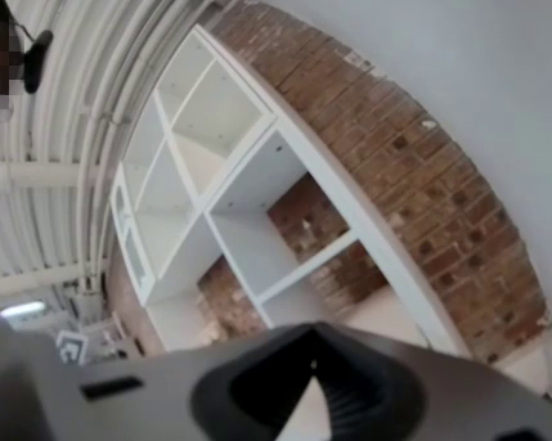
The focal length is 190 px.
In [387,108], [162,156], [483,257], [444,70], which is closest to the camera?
[444,70]

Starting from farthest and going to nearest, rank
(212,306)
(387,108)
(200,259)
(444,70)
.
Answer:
(212,306), (200,259), (387,108), (444,70)

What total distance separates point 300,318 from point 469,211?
0.539 metres

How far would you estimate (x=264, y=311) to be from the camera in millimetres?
380

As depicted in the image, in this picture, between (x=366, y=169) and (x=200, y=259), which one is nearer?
(x=366, y=169)

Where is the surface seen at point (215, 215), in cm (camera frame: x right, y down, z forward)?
(-14.7, -1.3, 47.2)

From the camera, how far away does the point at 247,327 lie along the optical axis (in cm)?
85.9

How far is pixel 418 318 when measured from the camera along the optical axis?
0.700 feet

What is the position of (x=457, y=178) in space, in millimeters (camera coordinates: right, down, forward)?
(489, -126, 385)

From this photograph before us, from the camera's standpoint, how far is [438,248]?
0.422 metres

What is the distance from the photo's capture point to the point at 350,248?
0.572 m

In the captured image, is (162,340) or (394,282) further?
(162,340)

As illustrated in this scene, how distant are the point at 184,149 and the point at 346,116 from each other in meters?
0.511

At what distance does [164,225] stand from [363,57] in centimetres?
101.9

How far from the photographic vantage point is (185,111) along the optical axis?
0.537m

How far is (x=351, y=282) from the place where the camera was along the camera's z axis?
22.57 inches

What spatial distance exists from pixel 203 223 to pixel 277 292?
0.290 metres

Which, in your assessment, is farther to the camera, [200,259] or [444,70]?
[200,259]

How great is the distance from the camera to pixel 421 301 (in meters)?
0.213

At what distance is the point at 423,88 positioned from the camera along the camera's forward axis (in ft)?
1.128

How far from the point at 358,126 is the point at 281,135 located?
12.95 inches

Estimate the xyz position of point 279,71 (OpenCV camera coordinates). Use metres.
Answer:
(-0.006, -0.607, 0.689)

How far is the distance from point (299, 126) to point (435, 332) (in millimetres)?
422
